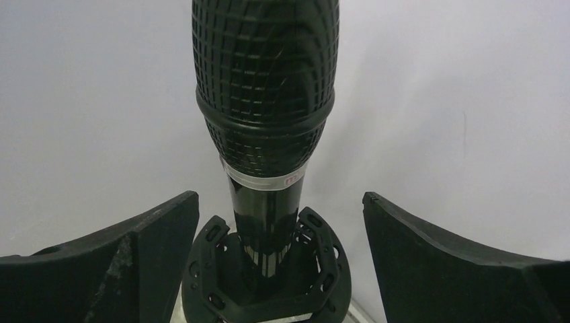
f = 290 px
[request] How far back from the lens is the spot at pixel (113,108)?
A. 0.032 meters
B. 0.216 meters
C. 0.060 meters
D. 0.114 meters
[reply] B
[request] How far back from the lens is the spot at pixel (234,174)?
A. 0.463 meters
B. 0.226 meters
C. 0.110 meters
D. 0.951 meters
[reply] C
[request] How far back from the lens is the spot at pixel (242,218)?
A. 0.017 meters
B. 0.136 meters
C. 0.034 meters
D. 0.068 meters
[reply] B
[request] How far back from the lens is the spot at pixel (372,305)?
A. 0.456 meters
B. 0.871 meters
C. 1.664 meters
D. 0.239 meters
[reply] A
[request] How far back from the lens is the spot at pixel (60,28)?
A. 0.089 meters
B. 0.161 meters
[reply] B
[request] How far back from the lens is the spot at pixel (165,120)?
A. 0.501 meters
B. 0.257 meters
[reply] B
